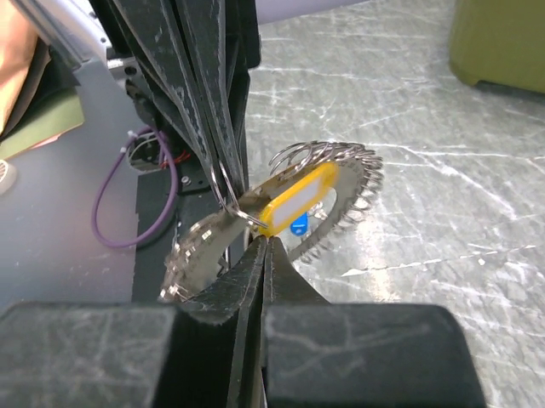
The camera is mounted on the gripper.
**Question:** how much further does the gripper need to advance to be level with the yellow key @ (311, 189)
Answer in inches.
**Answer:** around 0.8 in

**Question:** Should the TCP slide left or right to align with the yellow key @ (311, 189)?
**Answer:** right

